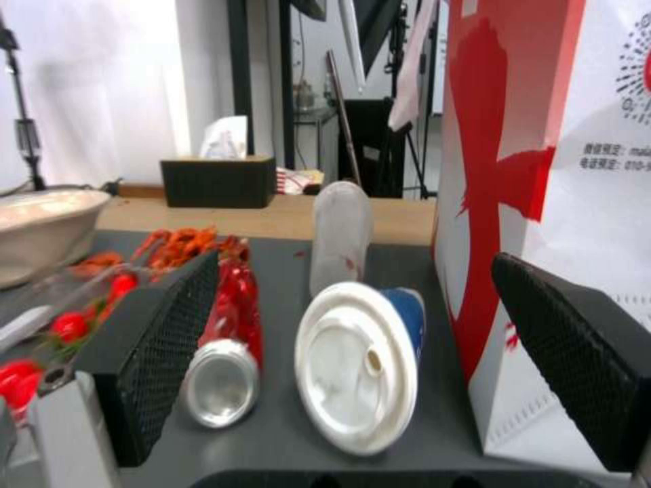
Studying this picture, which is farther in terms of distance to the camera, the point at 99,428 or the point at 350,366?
the point at 350,366

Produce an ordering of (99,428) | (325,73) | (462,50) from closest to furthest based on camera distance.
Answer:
1. (99,428)
2. (462,50)
3. (325,73)

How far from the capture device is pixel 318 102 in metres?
2.034

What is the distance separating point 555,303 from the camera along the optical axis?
89 millimetres

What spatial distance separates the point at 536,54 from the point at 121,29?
2.716 ft

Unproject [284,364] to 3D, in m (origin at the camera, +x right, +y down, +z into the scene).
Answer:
(-0.040, 0.087, 0.312)

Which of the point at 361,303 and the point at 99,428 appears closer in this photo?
the point at 99,428

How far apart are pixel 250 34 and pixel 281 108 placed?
38.4 centimetres

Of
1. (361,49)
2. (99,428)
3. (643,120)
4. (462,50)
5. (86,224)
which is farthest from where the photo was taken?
(361,49)

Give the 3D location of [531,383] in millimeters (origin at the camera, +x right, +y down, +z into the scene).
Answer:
(130, 67, 204)

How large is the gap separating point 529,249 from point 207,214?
619 mm

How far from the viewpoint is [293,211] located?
696 mm

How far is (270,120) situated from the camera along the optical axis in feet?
3.689

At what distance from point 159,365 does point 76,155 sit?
3.130 feet

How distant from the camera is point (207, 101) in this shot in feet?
2.779

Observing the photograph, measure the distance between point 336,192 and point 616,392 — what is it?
0.393 metres

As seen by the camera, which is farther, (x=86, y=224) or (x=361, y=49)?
(x=361, y=49)

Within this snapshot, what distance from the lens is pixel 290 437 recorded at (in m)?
0.246

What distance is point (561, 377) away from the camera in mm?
88

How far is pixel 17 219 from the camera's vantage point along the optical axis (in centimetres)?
48.4

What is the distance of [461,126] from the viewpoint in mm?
281

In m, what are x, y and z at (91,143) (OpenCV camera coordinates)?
(-0.578, -0.185, 0.798)

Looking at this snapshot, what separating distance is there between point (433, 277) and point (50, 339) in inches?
16.95
